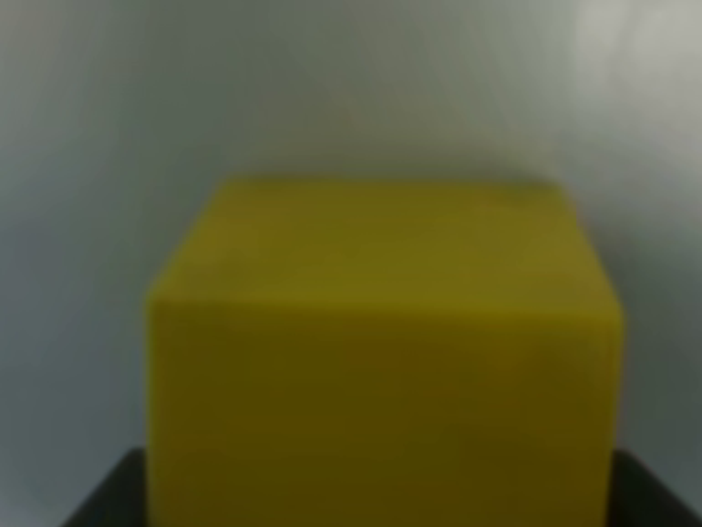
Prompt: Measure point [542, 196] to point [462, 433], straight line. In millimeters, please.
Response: about 38 mm

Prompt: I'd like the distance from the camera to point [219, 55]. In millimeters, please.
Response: about 127 mm

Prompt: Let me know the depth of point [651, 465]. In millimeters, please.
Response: about 140 mm

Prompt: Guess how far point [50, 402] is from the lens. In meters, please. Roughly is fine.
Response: about 0.14 m

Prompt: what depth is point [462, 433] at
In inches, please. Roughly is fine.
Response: about 4 in

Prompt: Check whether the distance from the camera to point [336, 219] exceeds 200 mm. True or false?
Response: false

